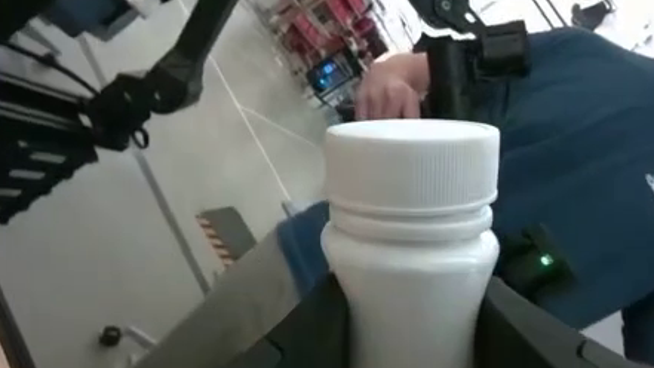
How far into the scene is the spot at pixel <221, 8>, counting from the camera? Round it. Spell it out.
Twenty-seven inches.
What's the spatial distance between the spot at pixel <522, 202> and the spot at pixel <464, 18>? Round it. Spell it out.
Nine inches.
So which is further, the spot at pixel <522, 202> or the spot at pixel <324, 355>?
The spot at pixel <522, 202>.
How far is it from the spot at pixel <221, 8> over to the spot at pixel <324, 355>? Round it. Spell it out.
Twenty-seven inches.
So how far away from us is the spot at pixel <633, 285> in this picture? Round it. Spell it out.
Twenty-one inches.
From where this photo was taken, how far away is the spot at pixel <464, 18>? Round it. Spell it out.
Nineteen inches.
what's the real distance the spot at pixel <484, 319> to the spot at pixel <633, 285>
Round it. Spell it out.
Twenty-three inches.
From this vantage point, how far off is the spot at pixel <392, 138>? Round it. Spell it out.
Three inches.
